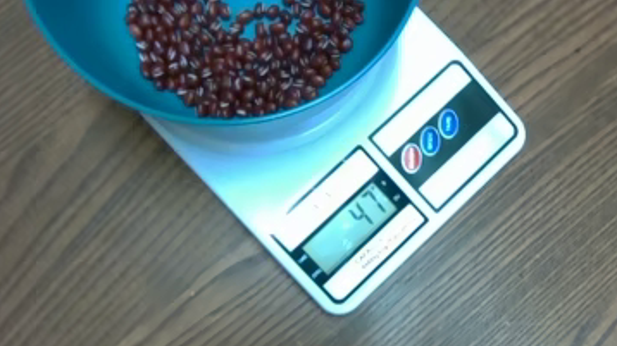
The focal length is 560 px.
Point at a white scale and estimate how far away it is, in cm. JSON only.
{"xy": [342, 179], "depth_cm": 29.9}
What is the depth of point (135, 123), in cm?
31.5
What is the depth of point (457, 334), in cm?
31.5
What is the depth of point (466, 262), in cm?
32.0
